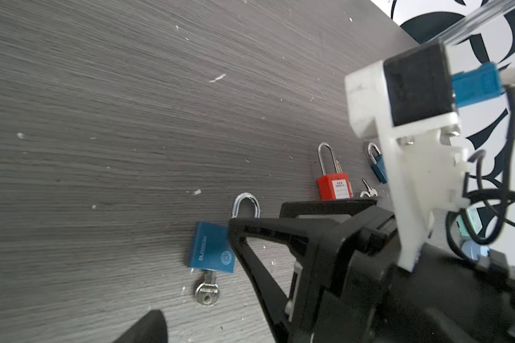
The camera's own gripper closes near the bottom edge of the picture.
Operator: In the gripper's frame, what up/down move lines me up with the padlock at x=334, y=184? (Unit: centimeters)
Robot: down 6.3
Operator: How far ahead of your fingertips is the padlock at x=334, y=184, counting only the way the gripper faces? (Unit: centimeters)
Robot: 22.0
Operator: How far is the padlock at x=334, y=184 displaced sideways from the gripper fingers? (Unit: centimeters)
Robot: right 5.7
